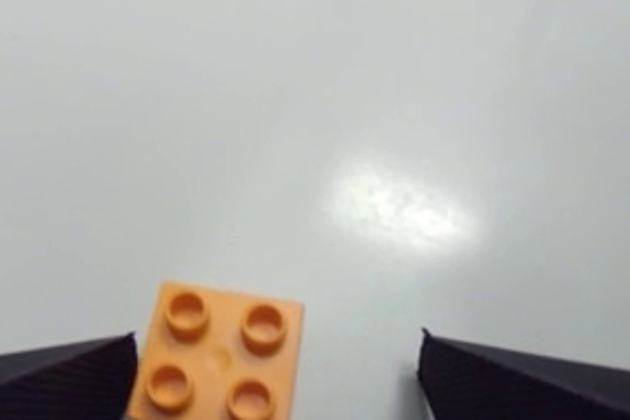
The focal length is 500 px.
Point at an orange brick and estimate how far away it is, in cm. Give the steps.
Position in the image: (211, 398)
Edge pixels: (142, 354), (293, 382)
Span in pixels = sqrt((293 - 142)^2 + (382 - 354)^2) = 154 px
Real span ≈ 3.0 cm
Depth = focal length * real span / span in pixels = 500 * 3.0 / 154 = 9.7 cm
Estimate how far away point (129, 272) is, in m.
0.128
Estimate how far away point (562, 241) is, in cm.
13.8
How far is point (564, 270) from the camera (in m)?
0.132
